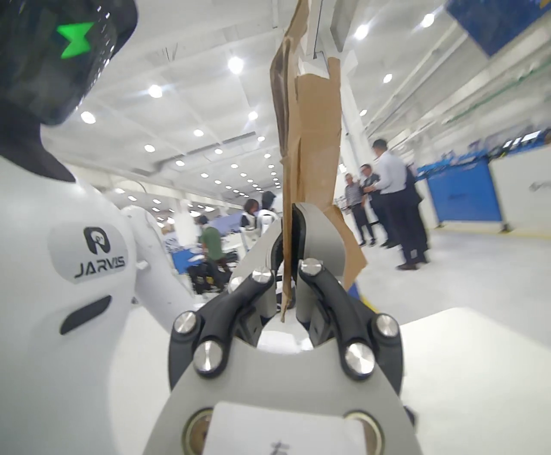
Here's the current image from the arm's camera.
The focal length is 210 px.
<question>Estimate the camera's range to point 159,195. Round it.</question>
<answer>The camera is 5.9m from point 159,195.</answer>
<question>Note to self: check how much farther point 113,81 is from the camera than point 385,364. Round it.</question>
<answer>3.5m farther.</answer>
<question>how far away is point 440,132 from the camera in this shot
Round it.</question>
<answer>About 4.8m.</answer>
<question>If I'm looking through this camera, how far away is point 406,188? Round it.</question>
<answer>It's roughly 2.9m from the lens.</answer>
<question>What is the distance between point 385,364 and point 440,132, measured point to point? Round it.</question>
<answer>Best guess: 6.3m.</answer>
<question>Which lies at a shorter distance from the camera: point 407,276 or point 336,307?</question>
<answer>Point 336,307 is nearer the lens.</answer>
